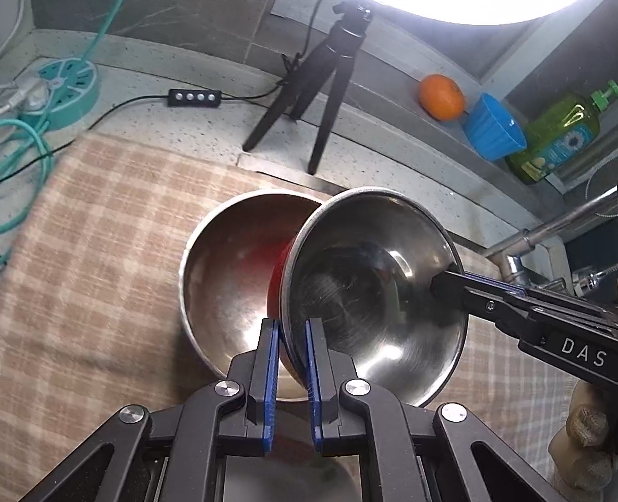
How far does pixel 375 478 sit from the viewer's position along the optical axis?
0.165ft

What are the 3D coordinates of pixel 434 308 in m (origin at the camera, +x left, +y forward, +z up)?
(-0.072, 0.167, -0.033)

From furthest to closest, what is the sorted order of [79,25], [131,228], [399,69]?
[399,69], [79,25], [131,228]

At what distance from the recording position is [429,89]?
381mm

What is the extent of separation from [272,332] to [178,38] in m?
0.391

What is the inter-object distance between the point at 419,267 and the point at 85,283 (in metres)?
0.244

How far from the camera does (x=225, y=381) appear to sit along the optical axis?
0.082 meters

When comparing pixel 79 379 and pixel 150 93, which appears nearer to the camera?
pixel 79 379

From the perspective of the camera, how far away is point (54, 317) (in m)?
0.180

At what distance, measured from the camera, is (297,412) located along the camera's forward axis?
0.235 m

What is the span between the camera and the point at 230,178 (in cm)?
29.6

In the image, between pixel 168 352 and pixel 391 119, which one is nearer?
pixel 168 352

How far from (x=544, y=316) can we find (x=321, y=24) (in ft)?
1.548

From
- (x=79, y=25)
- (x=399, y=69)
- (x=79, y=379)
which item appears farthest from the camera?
(x=399, y=69)

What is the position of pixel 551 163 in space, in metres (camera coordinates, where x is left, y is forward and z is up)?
(-0.443, 0.425, 0.155)

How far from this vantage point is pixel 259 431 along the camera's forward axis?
6.8 cm

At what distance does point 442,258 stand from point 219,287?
14.3 centimetres

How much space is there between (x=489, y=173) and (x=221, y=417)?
554 millimetres

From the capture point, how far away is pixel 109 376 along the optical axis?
187 millimetres

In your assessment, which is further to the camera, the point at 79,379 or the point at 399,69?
the point at 399,69

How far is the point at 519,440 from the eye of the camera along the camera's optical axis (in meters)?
0.331

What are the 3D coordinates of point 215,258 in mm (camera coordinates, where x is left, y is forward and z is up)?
(63, 203, -5)

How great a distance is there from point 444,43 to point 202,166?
0.440 meters
